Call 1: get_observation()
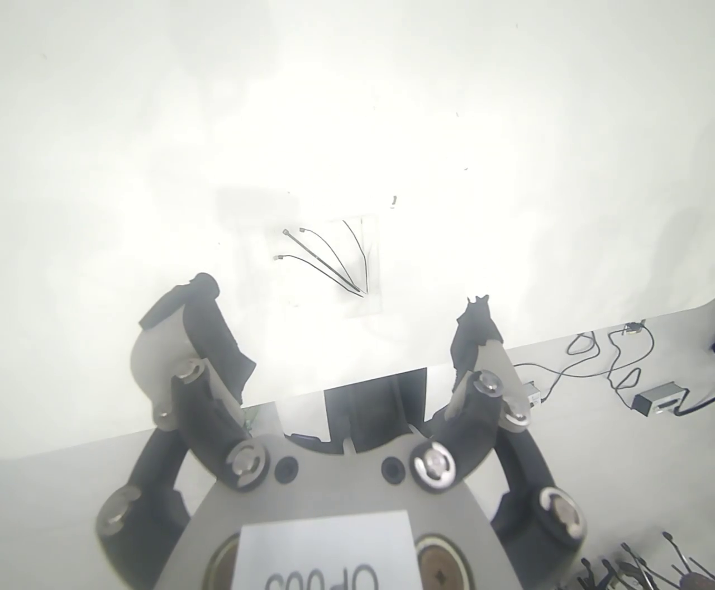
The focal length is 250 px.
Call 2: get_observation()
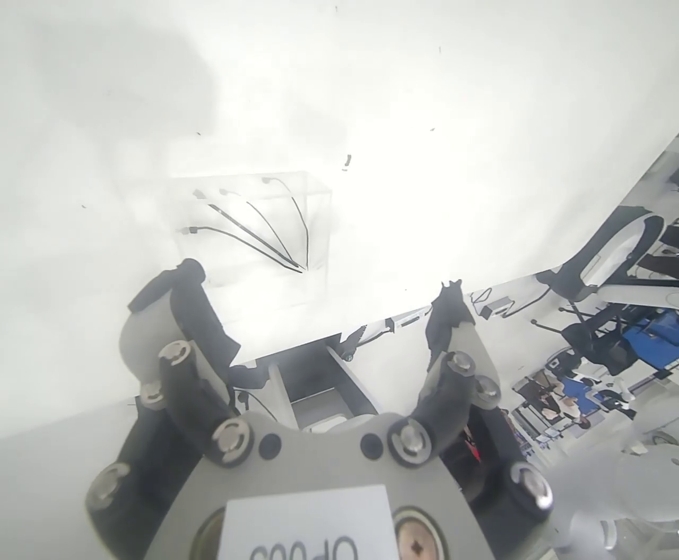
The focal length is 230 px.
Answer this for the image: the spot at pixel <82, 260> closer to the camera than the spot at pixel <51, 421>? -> Yep.
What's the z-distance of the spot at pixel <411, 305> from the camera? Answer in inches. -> 13 in.
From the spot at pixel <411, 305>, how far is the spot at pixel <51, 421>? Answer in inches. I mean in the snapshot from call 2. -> 16 in.
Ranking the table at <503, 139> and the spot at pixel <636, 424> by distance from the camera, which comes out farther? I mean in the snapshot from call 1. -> The spot at pixel <636, 424>.
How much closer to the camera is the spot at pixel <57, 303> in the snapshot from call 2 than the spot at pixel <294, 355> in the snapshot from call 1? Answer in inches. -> 5 in.
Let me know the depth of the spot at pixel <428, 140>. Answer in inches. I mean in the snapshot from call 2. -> 8 in.
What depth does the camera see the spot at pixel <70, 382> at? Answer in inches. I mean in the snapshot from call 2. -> 8 in.
